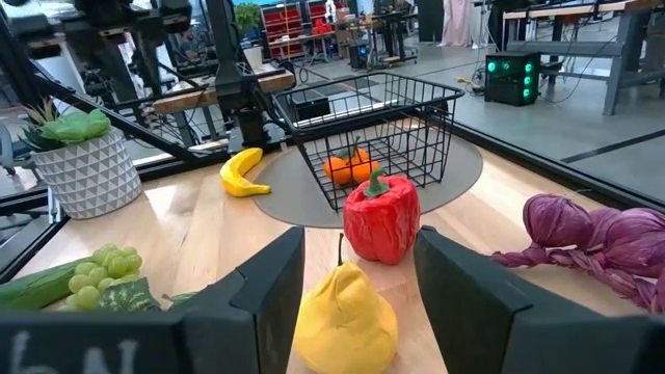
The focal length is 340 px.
**How much is the distance from the point at (450,315) to the point at (31,85)?
[A] 131.9 cm
[B] 49.6 cm
[C] 80.9 cm**
C

**How much is the distance from the point at (597,293) to the point at (408,244)?
[A] 7.4 cm
[B] 3.5 cm
[C] 1.7 cm
[D] 15.6 cm**
D

**How much is the distance from the point at (358,159) to the point at (618,292)?
[A] 52.0 cm
[B] 79.6 cm
[C] 34.0 cm**
C

**Check: the point at (408,244) nearer than 20 cm to camera?
[A] Yes
[B] No**
B

**Out of the point at (618,292) and the point at (358,159), which is closer in?
[A] the point at (358,159)
[B] the point at (618,292)**
B

